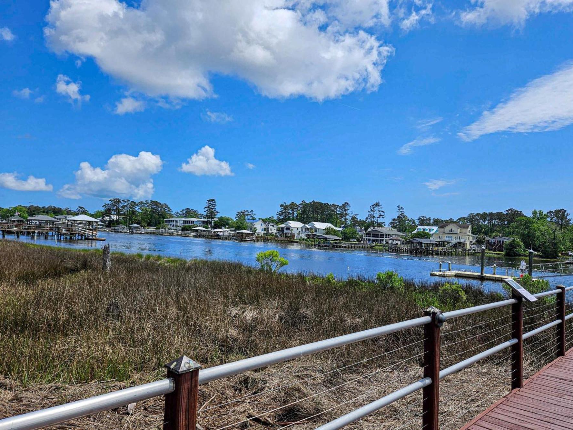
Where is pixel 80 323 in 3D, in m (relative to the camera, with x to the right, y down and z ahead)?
(-3.26, 1.72, 6.16)

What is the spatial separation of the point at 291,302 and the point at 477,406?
16.2 feet

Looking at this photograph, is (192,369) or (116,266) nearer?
(192,369)

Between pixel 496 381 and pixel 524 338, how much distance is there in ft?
5.26

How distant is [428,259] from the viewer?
53.2 m

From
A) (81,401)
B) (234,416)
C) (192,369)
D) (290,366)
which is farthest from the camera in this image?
(290,366)

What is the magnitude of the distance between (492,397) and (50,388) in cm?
490

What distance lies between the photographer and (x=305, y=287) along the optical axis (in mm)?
10958

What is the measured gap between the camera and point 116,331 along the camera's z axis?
565 centimetres

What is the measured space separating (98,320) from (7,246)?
57.5 ft

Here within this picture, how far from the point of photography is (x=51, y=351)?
476 centimetres

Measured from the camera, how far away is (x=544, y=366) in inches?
177

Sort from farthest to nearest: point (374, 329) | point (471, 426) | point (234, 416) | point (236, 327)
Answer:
1. point (236, 327)
2. point (234, 416)
3. point (471, 426)
4. point (374, 329)

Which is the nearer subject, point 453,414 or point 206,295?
point 453,414

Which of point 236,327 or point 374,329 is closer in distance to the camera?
point 374,329

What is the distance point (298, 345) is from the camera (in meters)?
6.46

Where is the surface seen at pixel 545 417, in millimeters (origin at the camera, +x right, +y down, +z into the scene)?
(2173, 1702, 3170)

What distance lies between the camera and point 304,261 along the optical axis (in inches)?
1427

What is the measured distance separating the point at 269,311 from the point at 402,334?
2.60 meters

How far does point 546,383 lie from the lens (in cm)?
398

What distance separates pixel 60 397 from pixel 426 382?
3.30 meters

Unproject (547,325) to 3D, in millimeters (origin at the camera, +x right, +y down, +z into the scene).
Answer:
(2987, 1269, 4332)

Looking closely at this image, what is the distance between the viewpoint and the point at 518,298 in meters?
3.70
